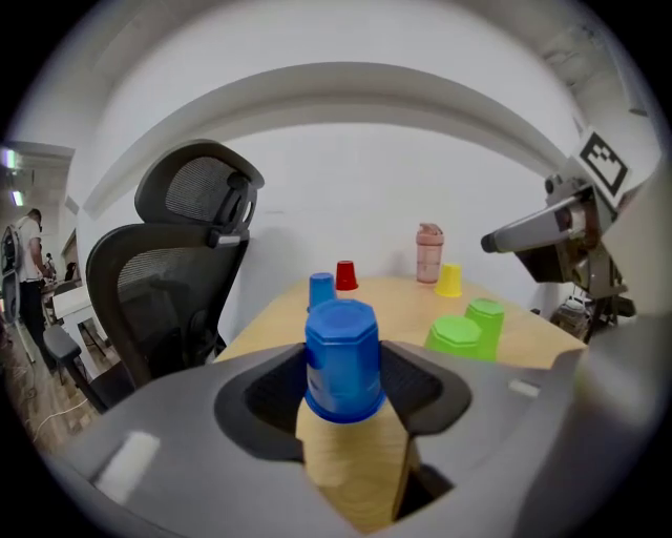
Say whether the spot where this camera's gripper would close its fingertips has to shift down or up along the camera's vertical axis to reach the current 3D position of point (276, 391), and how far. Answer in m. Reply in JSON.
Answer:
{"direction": "down", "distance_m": 0.017}

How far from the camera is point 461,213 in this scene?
0.531 meters

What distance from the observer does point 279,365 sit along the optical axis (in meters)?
0.078

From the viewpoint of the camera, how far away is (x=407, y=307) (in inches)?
12.55

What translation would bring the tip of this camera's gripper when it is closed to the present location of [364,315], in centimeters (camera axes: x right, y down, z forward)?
(1.1, -1.8, 0.1)

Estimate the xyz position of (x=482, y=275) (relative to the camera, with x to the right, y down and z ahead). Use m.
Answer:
(0.659, 0.040, 0.574)

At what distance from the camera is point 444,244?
554 millimetres

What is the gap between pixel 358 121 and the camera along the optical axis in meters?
0.470

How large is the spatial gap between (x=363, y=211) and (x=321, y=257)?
0.739 ft

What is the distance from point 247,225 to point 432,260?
508 mm

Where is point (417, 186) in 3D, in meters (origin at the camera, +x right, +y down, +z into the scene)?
(0.296, -0.302, 0.518)

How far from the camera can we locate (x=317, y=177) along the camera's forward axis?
0.518 metres

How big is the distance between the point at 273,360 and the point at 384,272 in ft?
1.778

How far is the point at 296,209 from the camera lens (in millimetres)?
540

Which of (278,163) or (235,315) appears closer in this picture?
(278,163)

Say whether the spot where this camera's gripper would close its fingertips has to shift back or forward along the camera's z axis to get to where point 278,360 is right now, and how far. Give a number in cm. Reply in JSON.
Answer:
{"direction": "back", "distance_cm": 2.8}

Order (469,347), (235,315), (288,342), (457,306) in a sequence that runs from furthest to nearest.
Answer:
(235,315) → (457,306) → (288,342) → (469,347)

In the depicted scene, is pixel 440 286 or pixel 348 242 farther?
pixel 348 242

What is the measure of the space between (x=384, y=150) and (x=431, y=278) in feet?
1.587

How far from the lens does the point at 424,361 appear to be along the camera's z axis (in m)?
0.073

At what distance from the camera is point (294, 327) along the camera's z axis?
26.7 centimetres

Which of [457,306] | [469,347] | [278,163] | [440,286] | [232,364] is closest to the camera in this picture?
[232,364]

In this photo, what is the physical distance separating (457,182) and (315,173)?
566 mm

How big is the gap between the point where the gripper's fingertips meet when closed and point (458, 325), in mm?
108

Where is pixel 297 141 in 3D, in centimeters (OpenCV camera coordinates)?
(-15.2, -47.1, 48.9)

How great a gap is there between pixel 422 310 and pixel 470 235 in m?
0.508

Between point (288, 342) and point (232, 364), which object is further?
point (288, 342)
